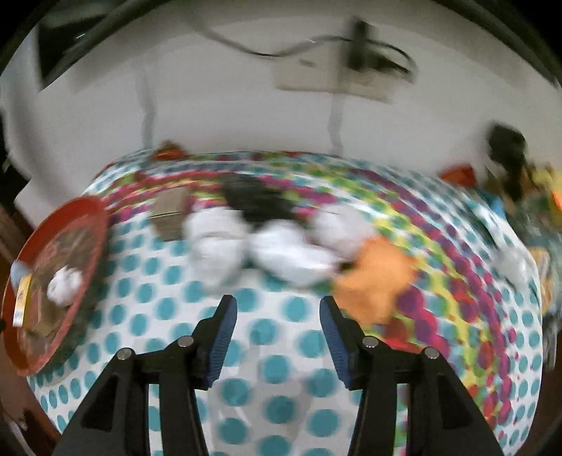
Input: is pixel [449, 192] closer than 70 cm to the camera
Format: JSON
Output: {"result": true}
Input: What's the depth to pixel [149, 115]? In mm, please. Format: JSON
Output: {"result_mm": 321}
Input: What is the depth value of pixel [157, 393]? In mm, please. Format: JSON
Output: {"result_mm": 130}
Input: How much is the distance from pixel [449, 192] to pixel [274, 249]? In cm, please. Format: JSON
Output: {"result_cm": 33.3}
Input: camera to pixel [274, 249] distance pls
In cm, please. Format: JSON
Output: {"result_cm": 17.7}
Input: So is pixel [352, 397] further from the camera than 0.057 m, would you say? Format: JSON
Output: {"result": true}
